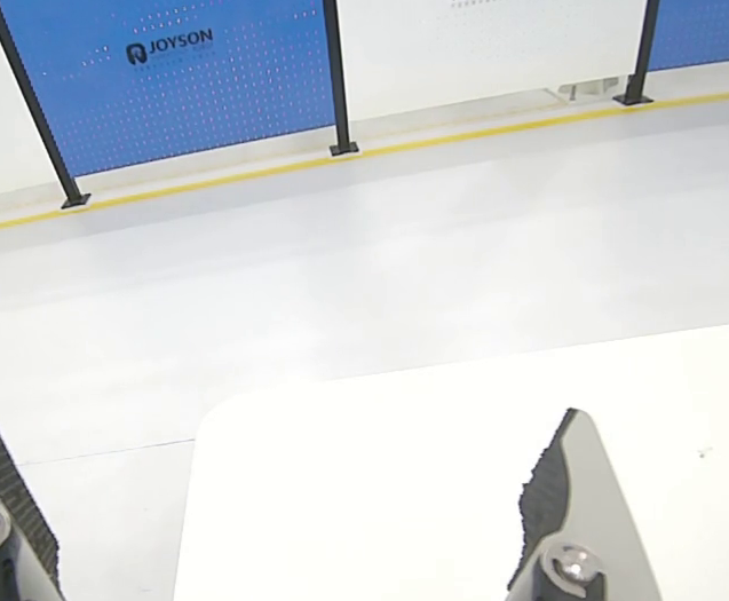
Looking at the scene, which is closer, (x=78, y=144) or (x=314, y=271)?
(x=314, y=271)

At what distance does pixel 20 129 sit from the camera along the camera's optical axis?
2682 millimetres

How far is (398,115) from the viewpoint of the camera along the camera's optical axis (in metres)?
3.080

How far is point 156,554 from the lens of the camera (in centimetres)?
116.9

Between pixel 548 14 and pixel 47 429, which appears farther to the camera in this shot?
pixel 548 14

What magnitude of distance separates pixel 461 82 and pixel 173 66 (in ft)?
4.569

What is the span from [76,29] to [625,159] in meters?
2.468

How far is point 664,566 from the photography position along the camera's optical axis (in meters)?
0.345

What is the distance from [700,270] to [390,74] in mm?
1652

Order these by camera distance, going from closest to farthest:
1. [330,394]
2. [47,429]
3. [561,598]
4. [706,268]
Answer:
1. [561,598]
2. [330,394]
3. [47,429]
4. [706,268]

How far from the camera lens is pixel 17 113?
2633 millimetres

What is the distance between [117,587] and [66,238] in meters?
1.868

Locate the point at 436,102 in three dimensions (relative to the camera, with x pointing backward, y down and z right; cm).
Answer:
(-295.9, -96.7, 34.3)

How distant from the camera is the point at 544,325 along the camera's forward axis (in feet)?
5.713

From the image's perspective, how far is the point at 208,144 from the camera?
2.920m

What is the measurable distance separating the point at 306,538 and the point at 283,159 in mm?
2740

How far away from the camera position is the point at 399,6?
8.754ft

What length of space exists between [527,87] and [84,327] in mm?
2394

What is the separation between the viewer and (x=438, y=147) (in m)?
2.819

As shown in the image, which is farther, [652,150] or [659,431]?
[652,150]

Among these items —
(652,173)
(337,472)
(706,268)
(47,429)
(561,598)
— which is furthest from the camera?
(652,173)

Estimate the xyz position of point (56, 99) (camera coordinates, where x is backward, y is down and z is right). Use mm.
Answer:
(-2642, -1015, -1514)

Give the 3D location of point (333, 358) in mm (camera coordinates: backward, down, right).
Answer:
(-1689, 178, -93)
